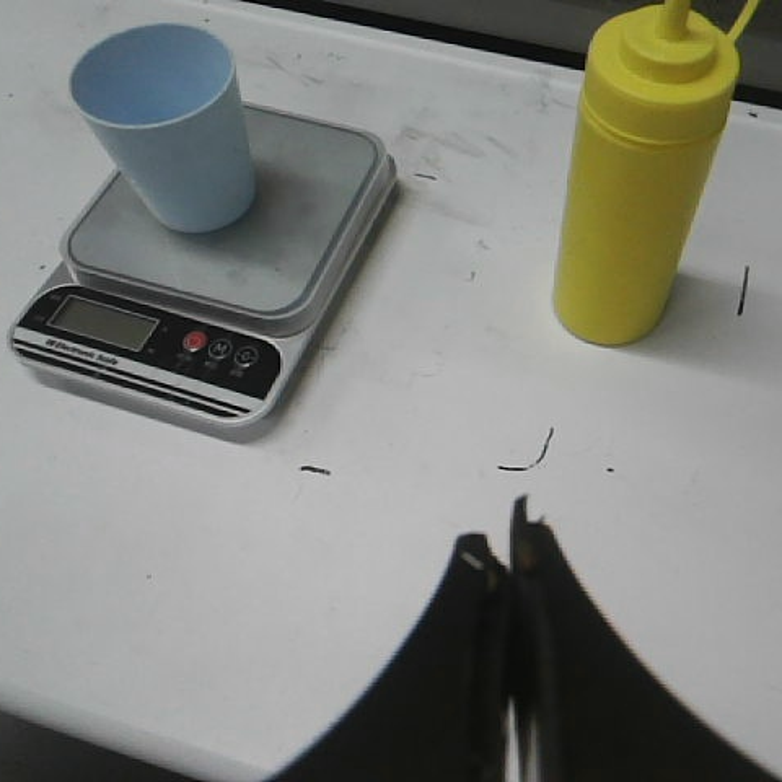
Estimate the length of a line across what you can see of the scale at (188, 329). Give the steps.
True span ≈ 14.8 cm
Opposite edges: (95, 195), (324, 323)
Span in pixels = √((324 − 95)² + (323 − 195)²) = 262 px
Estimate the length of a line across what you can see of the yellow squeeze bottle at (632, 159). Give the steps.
True span ≈ 5.9 cm
Opposite edges: (574, 145), (706, 179)
Span in pixels = √((706 − 574)² + (179 − 145)²) = 136 px
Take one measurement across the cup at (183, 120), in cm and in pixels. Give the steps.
True span ≈ 7.0 cm
Opposite edges: (116, 165), (236, 85)
Span in pixels = √((236 − 116)² + (165 − 85)²) = 144 px
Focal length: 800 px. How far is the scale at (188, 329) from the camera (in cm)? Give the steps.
Distance = focal length × true span ÷ span in pixels = 800 × 14.8 ÷ 262 = 45.2 cm
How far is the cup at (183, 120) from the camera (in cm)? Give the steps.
Distance = focal length × true span ÷ span in pixels = 800 × 7.0 ÷ 144 = 38.9 cm
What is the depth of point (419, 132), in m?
0.54
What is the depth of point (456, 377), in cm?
43.4
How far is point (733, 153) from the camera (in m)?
0.53
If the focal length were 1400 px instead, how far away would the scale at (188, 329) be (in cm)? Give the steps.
Distance = focal length × true span ÷ span in pixels = 1400 × 14.8 ÷ 262 = 79.1 cm
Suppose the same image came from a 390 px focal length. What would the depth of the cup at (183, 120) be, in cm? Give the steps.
Distance = focal length × true span ÷ span in pixels = 390 × 7.0 ÷ 144 = 19.0 cm
